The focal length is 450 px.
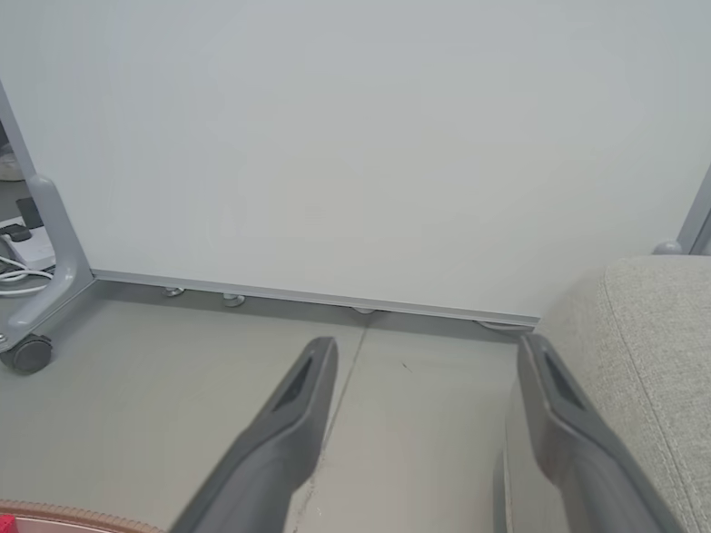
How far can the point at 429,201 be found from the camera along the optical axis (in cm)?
64.4

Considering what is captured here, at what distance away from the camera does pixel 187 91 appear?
0.612 m

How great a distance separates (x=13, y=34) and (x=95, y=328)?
17.51 inches

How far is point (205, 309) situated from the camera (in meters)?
0.851

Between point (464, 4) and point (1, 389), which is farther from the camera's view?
point (1, 389)

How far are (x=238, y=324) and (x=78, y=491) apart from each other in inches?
12.75

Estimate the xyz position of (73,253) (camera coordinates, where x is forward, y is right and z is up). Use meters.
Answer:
(0.793, -0.458, 0.020)

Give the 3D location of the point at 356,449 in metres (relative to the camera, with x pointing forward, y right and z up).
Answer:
(0.595, 0.001, -0.242)

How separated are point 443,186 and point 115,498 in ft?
1.839

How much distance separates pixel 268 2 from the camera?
1.752 ft

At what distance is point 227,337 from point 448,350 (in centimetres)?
37.2

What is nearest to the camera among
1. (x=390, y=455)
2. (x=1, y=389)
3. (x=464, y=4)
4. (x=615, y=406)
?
(x=615, y=406)

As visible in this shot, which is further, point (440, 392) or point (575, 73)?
point (440, 392)

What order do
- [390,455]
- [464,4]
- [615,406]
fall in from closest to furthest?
[615,406] < [464,4] < [390,455]

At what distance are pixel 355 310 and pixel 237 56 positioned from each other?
0.456 metres

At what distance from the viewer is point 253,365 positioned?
2.397 ft

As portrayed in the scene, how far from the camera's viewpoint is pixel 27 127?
682 millimetres

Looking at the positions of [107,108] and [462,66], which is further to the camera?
[107,108]

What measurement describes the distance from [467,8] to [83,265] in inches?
28.16

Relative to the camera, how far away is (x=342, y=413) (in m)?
0.643

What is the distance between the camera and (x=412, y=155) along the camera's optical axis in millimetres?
609

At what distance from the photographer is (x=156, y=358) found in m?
0.747

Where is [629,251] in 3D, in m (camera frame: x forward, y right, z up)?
(0.632, 0.415, 0.022)
